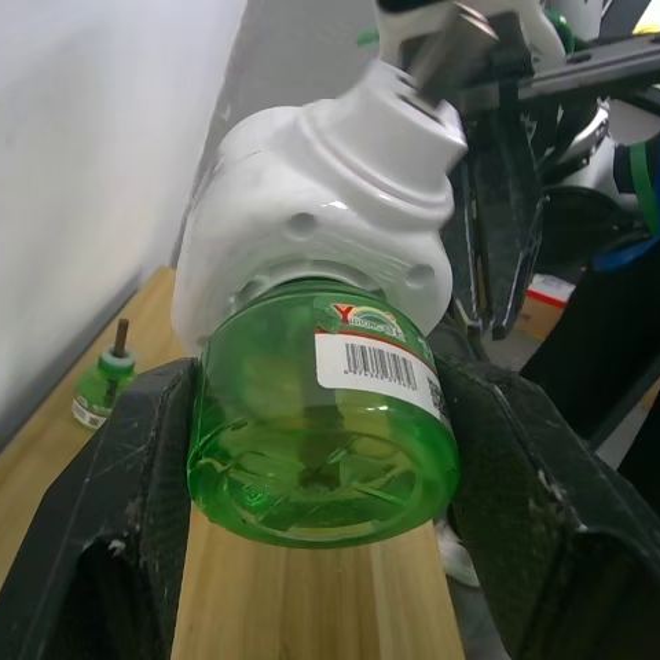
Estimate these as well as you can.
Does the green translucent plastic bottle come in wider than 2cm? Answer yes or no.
yes
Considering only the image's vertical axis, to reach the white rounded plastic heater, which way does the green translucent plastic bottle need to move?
up
